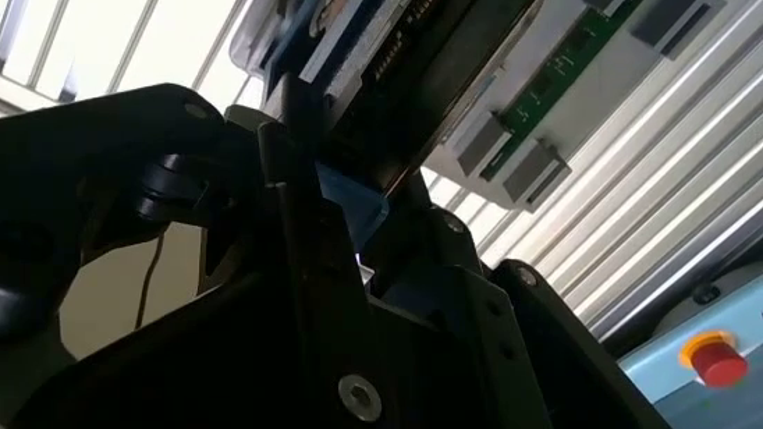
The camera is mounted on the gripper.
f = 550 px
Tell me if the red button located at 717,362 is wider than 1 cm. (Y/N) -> Y
